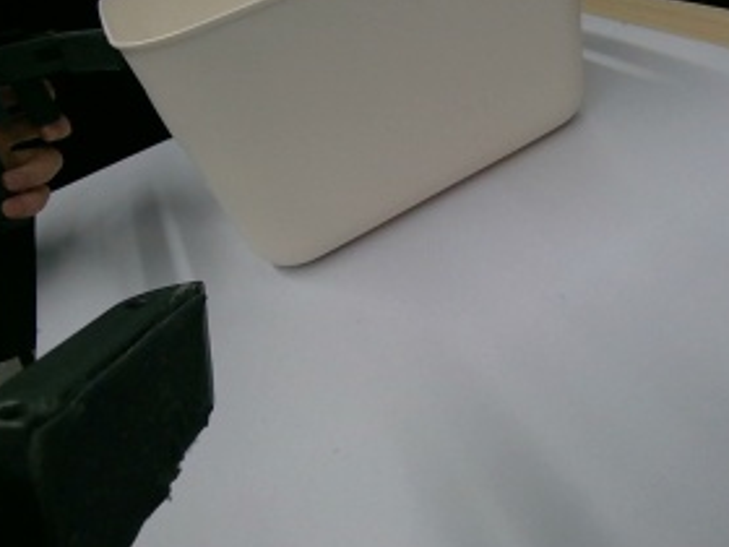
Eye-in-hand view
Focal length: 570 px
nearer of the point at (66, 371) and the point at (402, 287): the point at (66, 371)
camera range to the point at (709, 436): 19.4cm
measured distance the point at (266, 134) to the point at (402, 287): 10.5cm
